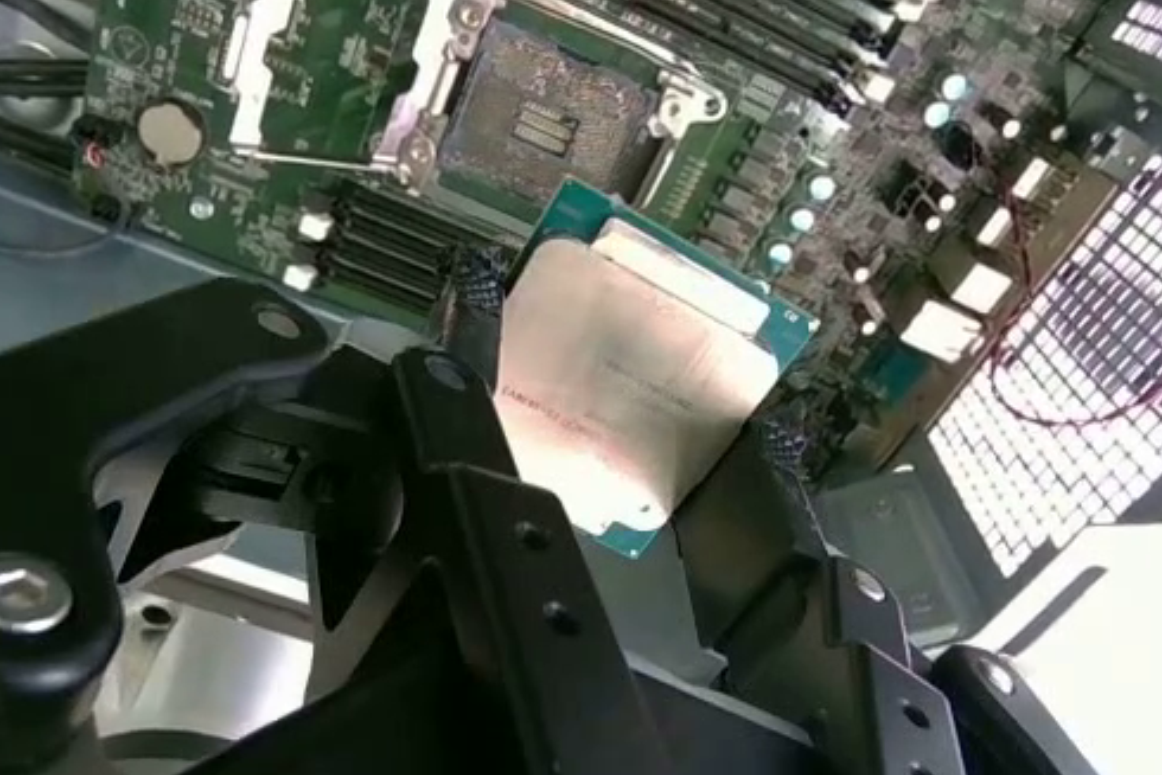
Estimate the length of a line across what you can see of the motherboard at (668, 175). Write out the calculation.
Actual size ≈ 31.2 cm
Edges: (79, 175), (1001, 175)
Apparent size = 1001 − 79 = 922 px
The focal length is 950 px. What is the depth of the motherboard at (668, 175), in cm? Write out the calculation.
Depth = focal length × actual size ÷ apparent size = 950 × 31.2 ÷ 922 = 32.1 cm
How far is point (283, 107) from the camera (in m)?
0.309
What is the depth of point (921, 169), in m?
0.314
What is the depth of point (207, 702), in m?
0.390
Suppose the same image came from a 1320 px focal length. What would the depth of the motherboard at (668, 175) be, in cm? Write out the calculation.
Depth = focal length × actual size ÷ apparent size = 1320 × 31.2 ÷ 922 = 44.7 cm
